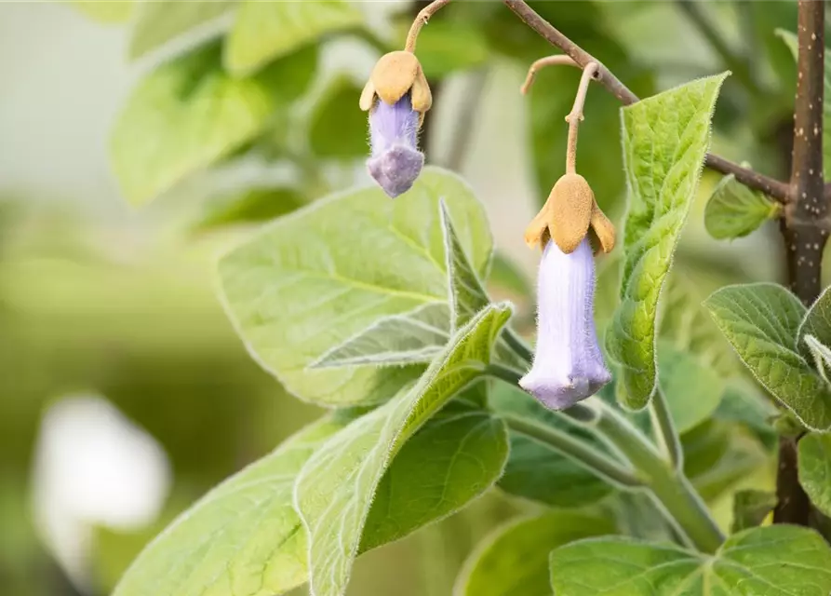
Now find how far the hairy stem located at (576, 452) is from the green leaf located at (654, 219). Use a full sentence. The vector from the green leaf located at (654, 219) to the hairy stem located at (576, 452) has a length of 7.3 centimeters.
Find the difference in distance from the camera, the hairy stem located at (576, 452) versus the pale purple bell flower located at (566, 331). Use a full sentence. From the viewpoint, the hairy stem located at (576, 452) is farther than the pale purple bell flower located at (566, 331) by approximately 6.3 centimeters.
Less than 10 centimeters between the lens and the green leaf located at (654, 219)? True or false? false
